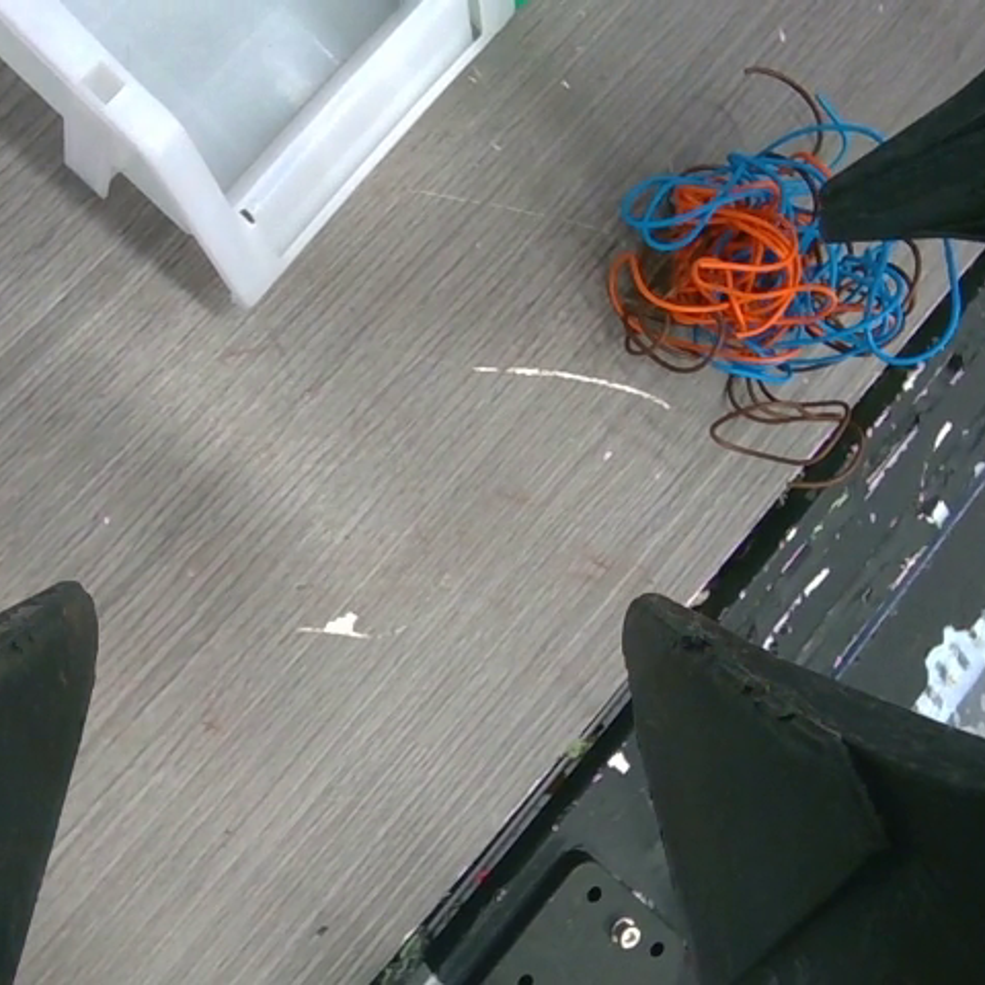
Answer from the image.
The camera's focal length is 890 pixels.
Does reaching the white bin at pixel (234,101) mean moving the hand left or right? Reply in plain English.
To center on the white bin at pixel (234,101), the arm must translate left.
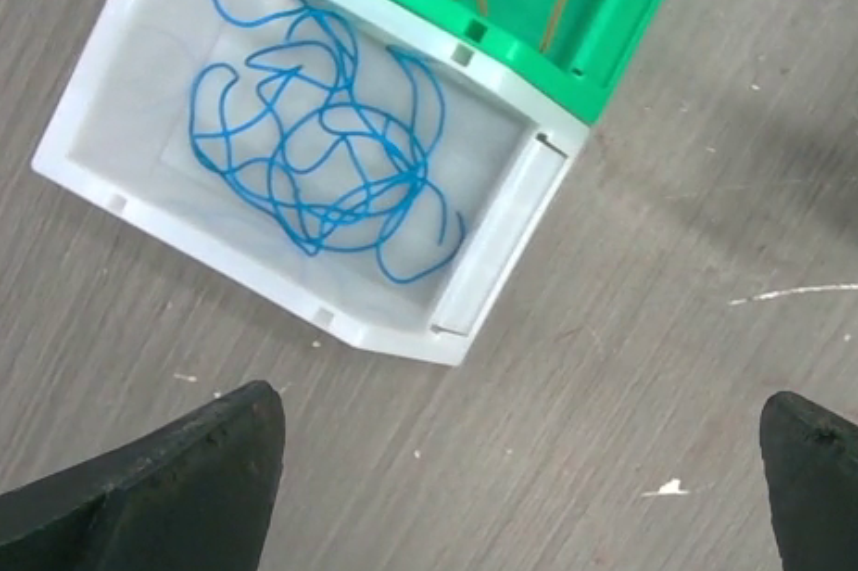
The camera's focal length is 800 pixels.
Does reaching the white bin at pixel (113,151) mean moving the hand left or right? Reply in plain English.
To center on the white bin at pixel (113,151), the arm must translate left.
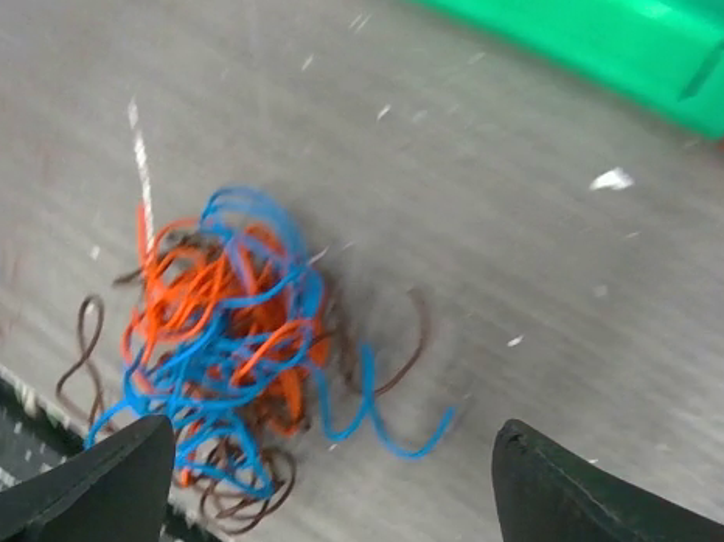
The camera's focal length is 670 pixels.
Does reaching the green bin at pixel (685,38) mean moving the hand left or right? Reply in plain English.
To center on the green bin at pixel (685,38), the arm must translate right.
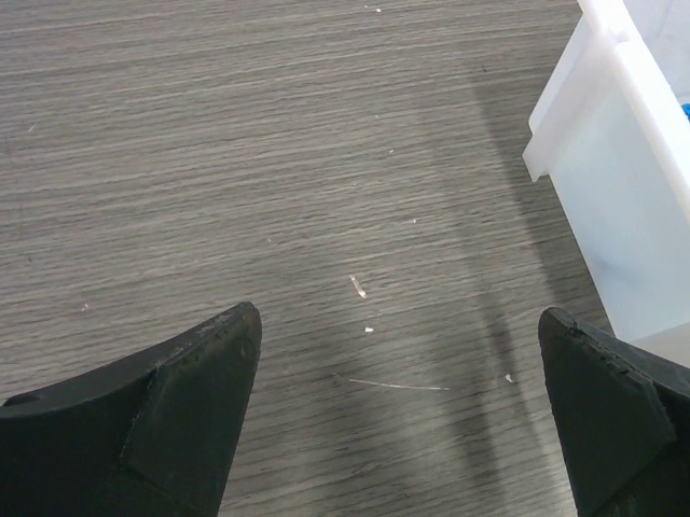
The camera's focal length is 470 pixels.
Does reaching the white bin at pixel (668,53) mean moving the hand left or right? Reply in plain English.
To center on the white bin at pixel (668,53), the arm must translate right.
